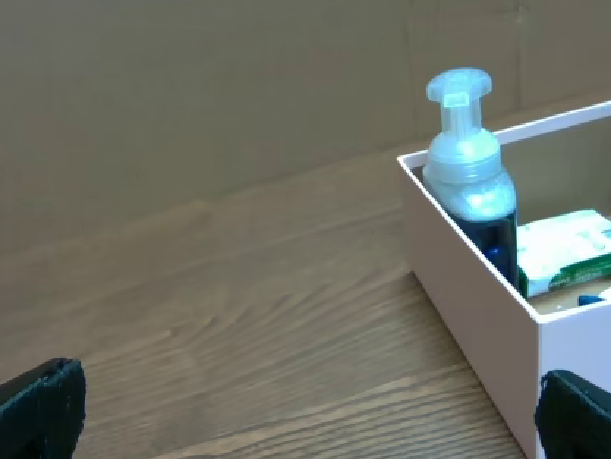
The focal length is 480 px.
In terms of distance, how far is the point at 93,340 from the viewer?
412 mm

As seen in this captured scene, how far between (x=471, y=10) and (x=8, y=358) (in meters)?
0.60

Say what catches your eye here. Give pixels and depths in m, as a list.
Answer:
- pump bottle (471,173): 0.273 m

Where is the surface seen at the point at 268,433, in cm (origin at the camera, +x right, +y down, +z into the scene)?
(-2.2, 12.4, 29.3)

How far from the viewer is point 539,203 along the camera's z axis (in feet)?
1.23

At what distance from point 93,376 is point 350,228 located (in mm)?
261

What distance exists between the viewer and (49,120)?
20.94 inches

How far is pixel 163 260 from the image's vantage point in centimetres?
50.4

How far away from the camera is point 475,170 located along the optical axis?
0.894ft

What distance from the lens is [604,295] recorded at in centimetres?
30.9

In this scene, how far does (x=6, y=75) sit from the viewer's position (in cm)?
50.0

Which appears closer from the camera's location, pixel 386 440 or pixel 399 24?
pixel 386 440

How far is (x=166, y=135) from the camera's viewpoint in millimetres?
564

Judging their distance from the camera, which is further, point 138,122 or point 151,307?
point 138,122

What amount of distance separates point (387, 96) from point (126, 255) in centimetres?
36.2

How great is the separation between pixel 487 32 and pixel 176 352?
0.50m

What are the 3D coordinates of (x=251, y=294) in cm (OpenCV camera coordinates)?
(-4.7, 5.6, 41.8)

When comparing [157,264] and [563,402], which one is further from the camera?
[157,264]
